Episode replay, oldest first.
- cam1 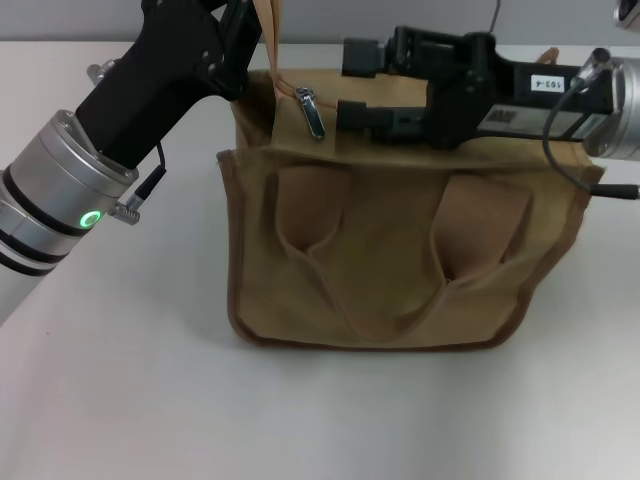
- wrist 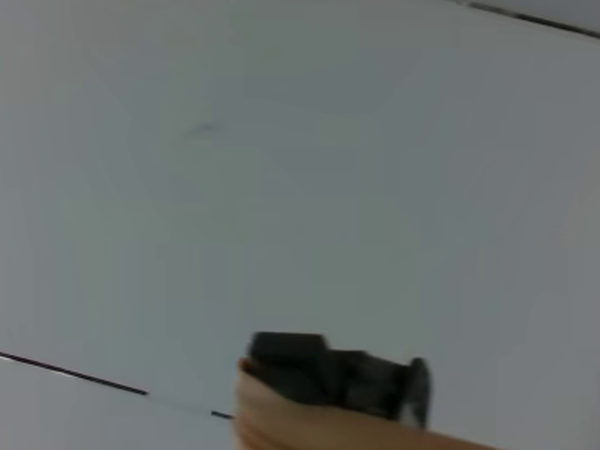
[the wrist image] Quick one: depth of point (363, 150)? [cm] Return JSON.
{"answer_cm": 82.9}
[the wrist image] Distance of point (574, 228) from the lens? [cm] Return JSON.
{"answer_cm": 82.8}
